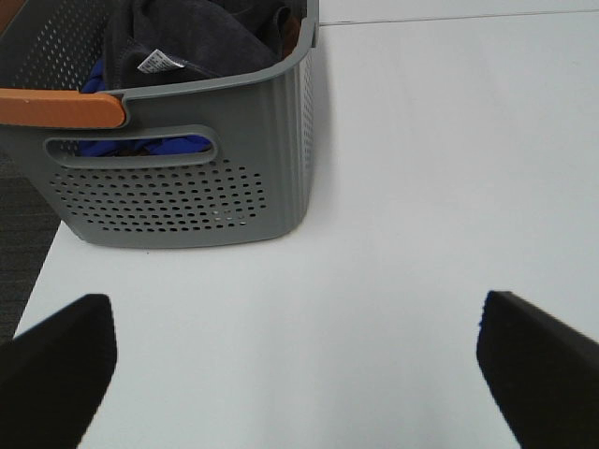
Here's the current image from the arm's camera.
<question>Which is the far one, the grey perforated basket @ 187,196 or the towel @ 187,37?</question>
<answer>The towel</answer>
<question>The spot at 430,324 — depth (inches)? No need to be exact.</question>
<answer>15 in</answer>
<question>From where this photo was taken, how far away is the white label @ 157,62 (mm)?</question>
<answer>421 mm</answer>
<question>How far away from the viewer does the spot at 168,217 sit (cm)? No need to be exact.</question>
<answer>40 cm</answer>
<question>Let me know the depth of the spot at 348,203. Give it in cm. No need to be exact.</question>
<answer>47 cm</answer>
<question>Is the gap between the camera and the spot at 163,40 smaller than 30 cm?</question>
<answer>No</answer>
